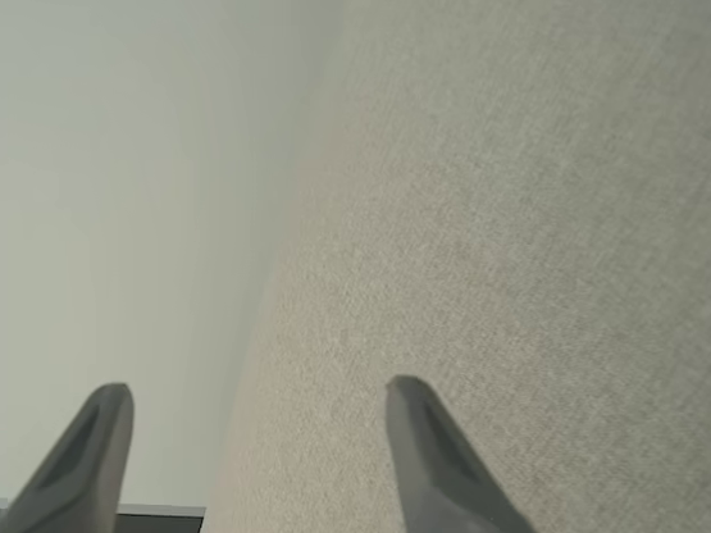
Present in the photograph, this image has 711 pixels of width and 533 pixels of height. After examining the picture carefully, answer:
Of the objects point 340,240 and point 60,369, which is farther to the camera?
point 60,369

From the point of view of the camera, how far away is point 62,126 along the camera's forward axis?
63.3cm

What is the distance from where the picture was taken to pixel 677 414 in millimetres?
144

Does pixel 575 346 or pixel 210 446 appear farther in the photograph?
pixel 210 446

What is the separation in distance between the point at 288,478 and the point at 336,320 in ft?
0.308

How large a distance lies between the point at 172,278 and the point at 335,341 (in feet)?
1.644

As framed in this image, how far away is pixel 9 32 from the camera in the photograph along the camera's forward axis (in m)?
0.577

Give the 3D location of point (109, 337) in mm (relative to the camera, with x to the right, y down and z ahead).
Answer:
(-310, 90, 761)

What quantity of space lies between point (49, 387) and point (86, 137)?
1.100 ft

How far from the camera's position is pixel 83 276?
2.344 ft

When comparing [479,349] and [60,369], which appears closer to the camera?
[479,349]

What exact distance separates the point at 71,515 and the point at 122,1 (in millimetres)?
633

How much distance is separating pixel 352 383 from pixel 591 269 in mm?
136

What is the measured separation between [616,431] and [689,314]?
0.104 ft

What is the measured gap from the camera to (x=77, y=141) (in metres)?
0.646

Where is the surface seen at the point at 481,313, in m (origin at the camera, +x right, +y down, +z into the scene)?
(0.038, 0.015, 0.206)

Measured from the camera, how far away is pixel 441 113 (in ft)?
0.815

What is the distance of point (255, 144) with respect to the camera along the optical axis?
0.714 meters

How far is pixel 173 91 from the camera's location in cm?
65.4

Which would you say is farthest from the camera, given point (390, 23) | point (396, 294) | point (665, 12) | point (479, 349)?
point (390, 23)

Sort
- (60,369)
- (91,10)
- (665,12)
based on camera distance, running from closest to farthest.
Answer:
(665,12)
(91,10)
(60,369)

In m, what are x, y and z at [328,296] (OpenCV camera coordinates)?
(-0.014, 0.015, 0.322)

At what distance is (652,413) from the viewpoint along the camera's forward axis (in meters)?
0.148
